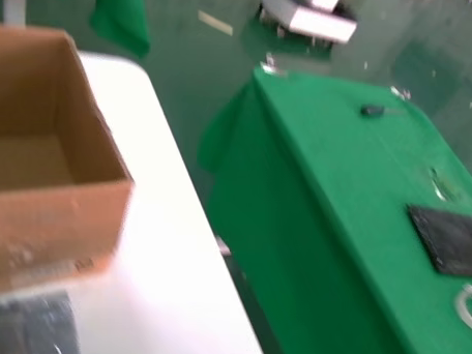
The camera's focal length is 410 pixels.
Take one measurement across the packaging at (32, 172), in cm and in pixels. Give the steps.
Real size ≈ 28.4 cm
Endpoints: (32, 28), (32, 284)
Apparent size = 284 − 28 = 256 px
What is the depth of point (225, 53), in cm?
239.3
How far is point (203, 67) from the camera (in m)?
2.20
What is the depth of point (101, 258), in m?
0.45
